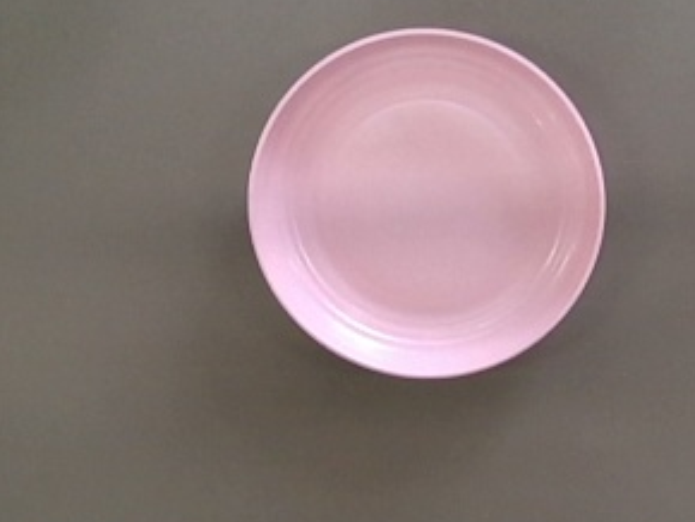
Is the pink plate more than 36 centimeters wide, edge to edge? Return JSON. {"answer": false}
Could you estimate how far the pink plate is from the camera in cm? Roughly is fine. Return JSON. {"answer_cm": 54}
